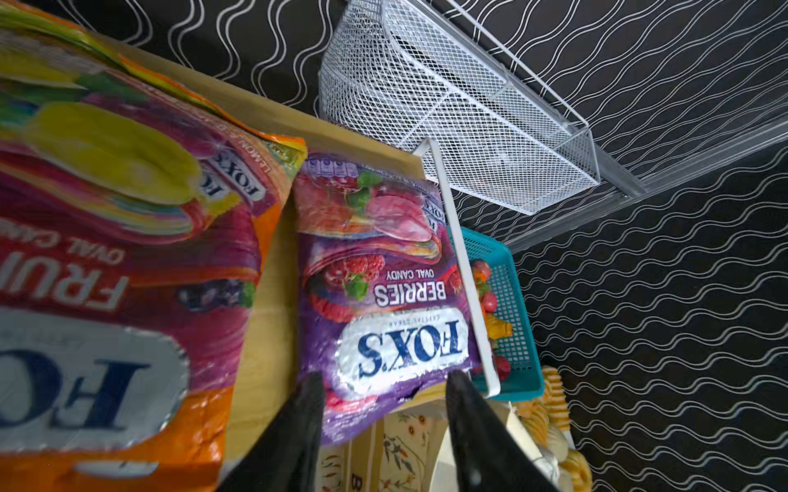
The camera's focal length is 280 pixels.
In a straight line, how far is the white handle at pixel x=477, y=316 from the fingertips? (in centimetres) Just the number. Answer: 12.7
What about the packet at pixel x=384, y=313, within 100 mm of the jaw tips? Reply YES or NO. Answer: YES.
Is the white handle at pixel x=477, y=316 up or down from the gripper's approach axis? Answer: down
